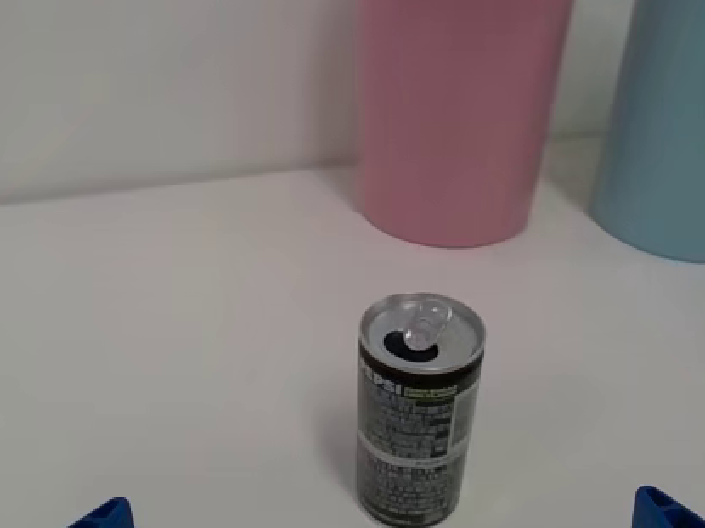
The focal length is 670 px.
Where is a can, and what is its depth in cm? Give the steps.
Pixel: (422, 416)
Endpoints: (357, 408), (475, 413)
Size in the image = √((475 - 357)² + (413 - 408)²) = 118 px
True size ≈ 5.0 cm
Distance from the camera = focal length · true size / size in the image = 670 · 5.0 / 118 = 28.4 cm
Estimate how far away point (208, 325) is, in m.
0.440
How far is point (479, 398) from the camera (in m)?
0.390
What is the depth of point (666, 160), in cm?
49.5
